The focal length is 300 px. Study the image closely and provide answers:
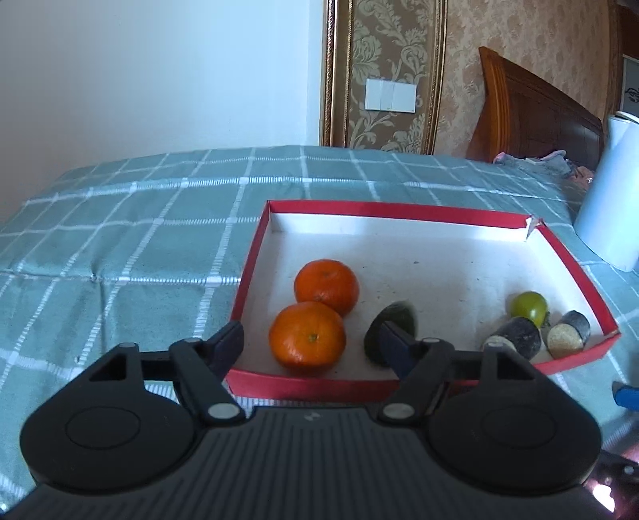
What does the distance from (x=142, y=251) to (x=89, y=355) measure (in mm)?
130

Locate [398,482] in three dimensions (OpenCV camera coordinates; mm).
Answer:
(15, 40, 39)

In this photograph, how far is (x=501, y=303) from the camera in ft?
0.731

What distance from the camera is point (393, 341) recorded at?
12.0 cm

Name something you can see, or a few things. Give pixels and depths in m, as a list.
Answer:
- red box (439, 209): 0.289 m
- green tomato (528, 307): 0.183 m

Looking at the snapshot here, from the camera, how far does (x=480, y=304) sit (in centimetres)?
22.2

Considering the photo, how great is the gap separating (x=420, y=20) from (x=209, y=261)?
881 mm

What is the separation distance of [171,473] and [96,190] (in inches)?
19.83

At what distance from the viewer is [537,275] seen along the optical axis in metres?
0.251

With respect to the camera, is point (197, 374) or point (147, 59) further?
point (147, 59)

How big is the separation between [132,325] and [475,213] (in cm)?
34.5

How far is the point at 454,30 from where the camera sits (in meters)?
0.713

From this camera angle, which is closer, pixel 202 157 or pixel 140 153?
pixel 202 157

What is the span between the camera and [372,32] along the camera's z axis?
62.0cm

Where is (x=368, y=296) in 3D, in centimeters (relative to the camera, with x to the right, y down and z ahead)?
(4.4, 3.4, 22.8)

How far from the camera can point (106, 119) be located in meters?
0.598

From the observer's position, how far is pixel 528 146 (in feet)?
3.099

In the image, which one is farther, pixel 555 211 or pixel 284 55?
pixel 284 55
